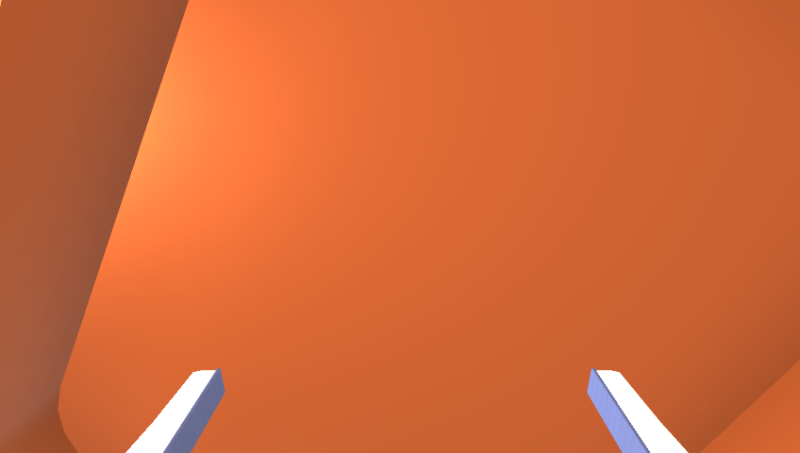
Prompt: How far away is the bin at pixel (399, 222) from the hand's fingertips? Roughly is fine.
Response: Close to 2 in.

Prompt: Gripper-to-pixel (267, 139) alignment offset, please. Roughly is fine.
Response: Roughly 2 in left and 2 in up.

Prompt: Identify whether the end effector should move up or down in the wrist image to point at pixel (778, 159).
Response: Up, in the camera frame.

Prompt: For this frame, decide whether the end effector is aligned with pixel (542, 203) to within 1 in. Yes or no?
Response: No

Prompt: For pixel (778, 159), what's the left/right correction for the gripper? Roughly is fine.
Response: About 4 in right, I think.

